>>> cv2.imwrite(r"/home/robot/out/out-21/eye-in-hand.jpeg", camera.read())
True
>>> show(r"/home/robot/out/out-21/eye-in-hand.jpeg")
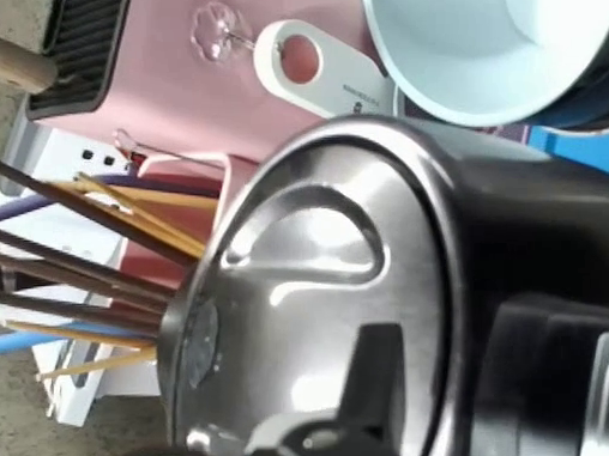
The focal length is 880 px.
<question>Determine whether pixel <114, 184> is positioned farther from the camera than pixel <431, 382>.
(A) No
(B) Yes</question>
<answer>(B) Yes</answer>
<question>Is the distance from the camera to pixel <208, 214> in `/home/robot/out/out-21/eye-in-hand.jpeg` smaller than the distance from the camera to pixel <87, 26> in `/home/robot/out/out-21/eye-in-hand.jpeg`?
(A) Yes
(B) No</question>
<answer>(B) No</answer>
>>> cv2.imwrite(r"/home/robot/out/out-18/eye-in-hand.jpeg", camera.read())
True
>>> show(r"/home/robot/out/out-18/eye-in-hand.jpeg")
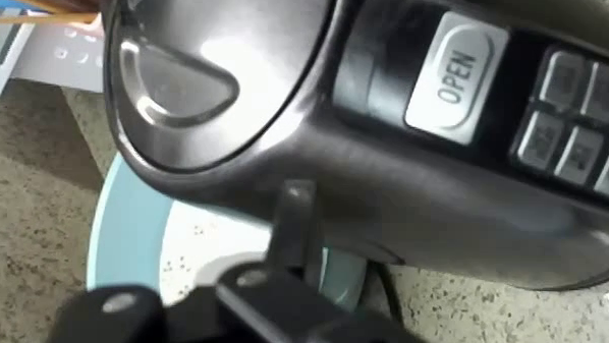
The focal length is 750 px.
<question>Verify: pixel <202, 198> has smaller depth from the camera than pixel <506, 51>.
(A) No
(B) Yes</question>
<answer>(A) No</answer>
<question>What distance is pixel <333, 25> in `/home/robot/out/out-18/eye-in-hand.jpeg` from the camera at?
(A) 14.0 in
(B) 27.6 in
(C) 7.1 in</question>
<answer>(C) 7.1 in</answer>
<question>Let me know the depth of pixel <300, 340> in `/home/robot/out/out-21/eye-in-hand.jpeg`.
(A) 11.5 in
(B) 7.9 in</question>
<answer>(B) 7.9 in</answer>
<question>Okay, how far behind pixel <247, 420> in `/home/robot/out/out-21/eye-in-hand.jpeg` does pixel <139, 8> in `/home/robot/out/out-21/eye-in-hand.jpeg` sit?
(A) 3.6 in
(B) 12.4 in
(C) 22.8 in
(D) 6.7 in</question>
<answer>(D) 6.7 in</answer>
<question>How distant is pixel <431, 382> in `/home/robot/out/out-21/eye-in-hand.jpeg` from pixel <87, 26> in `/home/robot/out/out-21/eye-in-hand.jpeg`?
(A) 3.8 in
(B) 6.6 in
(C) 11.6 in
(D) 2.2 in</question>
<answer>(C) 11.6 in</answer>
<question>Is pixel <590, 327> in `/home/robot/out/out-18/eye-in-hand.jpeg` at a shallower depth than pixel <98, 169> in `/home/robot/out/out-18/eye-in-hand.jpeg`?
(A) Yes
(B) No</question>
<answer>(A) Yes</answer>
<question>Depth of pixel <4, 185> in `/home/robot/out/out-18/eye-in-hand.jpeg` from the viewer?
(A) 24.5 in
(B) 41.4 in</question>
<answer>(A) 24.5 in</answer>
